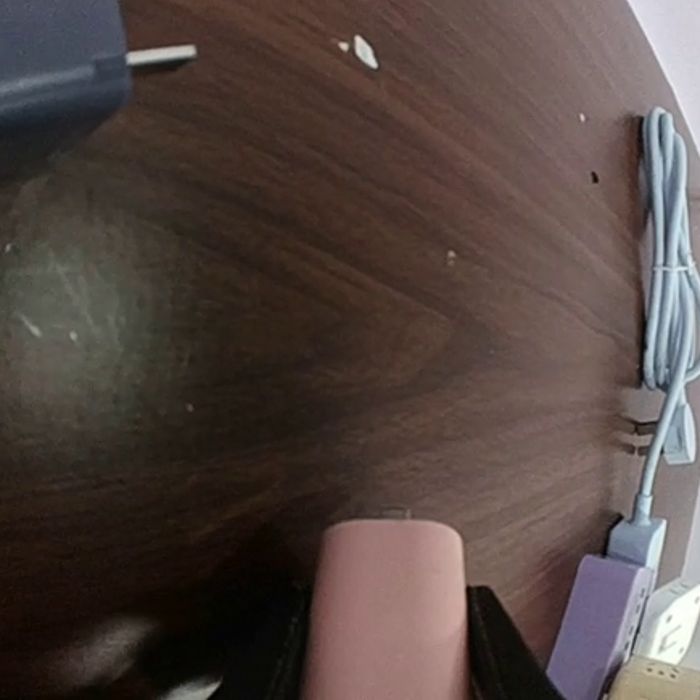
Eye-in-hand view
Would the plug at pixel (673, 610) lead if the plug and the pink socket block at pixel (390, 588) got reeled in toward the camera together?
no
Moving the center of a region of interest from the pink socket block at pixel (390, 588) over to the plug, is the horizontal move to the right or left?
right
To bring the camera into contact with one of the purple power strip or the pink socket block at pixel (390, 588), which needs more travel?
the purple power strip
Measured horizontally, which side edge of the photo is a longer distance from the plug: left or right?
left
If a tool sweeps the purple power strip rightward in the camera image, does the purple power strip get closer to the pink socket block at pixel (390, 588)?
no
